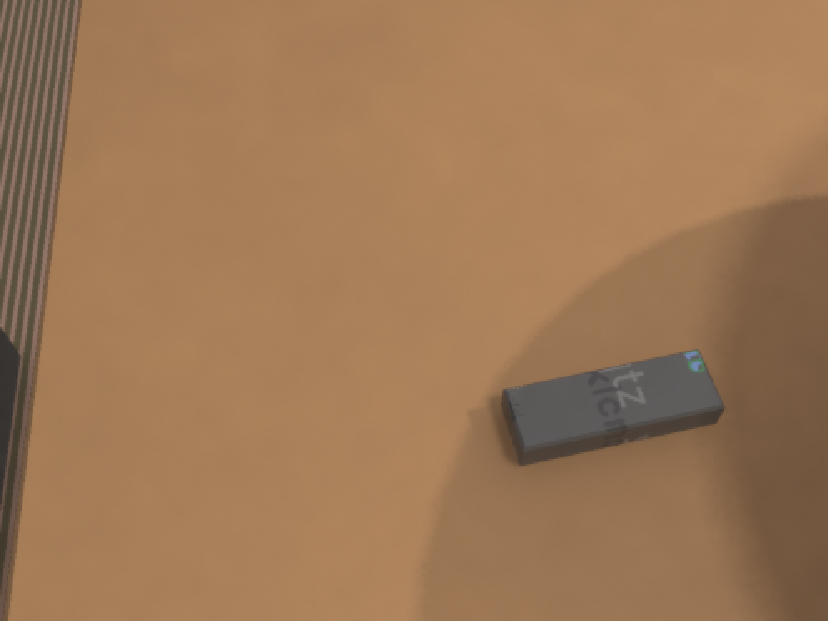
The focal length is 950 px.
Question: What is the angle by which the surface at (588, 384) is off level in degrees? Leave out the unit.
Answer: 0

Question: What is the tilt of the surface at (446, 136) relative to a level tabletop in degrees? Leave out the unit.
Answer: 0

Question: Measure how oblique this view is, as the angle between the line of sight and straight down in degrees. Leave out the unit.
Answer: 33

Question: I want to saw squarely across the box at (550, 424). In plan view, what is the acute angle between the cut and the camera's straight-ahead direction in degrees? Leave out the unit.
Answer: 13

